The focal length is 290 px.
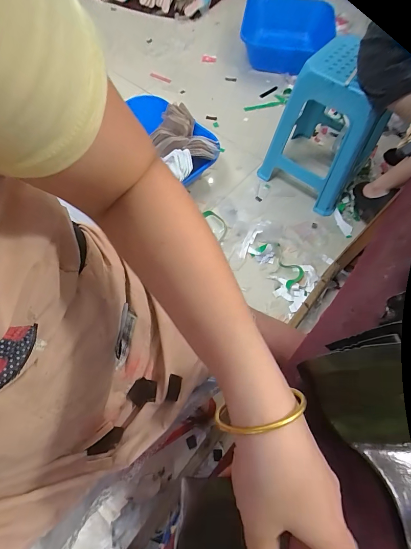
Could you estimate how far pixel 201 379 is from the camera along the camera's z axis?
0.394m

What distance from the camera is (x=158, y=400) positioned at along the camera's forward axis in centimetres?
35.5

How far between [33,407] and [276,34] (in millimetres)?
2068

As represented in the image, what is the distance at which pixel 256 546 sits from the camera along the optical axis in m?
0.177

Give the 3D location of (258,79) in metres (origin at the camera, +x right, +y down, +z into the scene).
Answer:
(0.286, -1.043, 1.561)

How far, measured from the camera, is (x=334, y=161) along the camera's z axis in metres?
1.120

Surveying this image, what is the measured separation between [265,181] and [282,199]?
118 mm

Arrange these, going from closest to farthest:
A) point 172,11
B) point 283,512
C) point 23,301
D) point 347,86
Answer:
point 283,512 < point 23,301 < point 347,86 < point 172,11

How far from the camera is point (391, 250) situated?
0.368 m

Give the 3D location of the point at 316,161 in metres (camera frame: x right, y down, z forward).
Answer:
(0.524, -0.533, 1.381)

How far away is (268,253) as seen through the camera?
3.709 ft

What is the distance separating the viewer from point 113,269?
0.347 m

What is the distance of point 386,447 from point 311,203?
1126 mm

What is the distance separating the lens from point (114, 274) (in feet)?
1.136

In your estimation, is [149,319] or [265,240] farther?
[265,240]

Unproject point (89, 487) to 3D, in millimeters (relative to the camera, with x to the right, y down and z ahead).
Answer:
(-136, 250, 342)

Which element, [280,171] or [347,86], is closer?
[347,86]

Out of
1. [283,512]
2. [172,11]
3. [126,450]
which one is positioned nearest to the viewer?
[283,512]

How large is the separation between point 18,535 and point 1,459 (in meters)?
0.105

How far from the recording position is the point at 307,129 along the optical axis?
4.388 feet

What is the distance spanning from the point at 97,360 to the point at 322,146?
1453 mm

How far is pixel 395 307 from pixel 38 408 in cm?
33.7

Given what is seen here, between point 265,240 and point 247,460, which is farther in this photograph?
point 265,240
